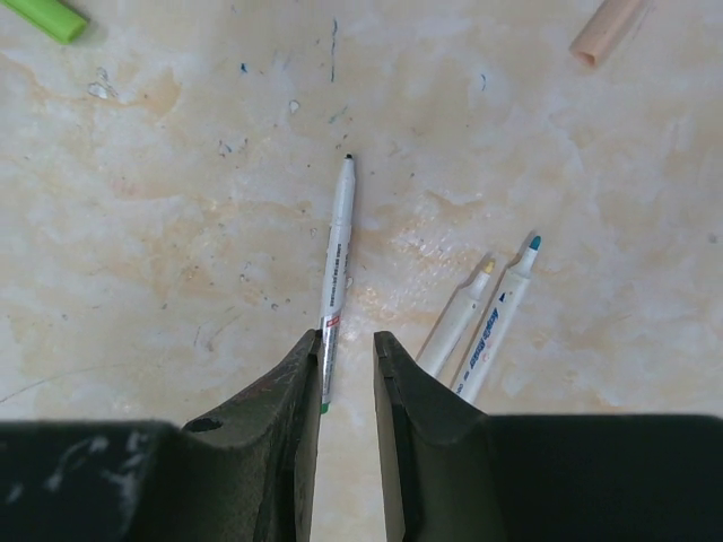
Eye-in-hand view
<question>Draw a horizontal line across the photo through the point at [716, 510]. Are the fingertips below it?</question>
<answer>no</answer>
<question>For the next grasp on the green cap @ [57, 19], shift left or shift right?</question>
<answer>left</answer>
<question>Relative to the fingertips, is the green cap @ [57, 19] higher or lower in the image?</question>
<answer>higher</answer>
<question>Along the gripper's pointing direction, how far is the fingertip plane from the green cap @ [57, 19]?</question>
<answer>4.2 in</answer>
